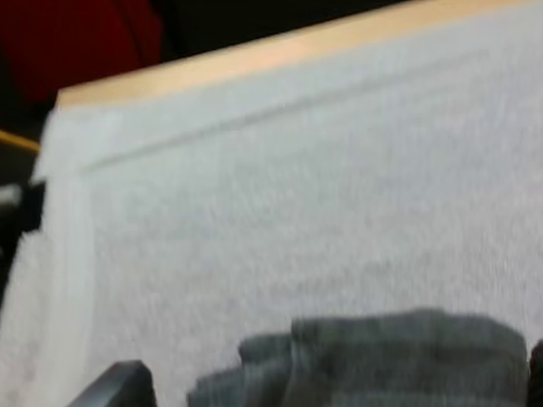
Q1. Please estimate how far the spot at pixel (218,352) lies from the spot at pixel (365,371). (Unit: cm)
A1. 8.7

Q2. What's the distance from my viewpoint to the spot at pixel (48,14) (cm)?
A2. 113.2

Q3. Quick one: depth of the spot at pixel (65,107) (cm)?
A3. 67.2

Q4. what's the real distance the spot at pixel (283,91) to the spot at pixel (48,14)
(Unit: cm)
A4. 67.6

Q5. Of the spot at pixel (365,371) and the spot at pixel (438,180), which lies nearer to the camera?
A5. spot at pixel (365,371)

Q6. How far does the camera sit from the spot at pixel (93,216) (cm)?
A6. 52.5

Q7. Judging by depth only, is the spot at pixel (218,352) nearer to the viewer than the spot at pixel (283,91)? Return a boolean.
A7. True

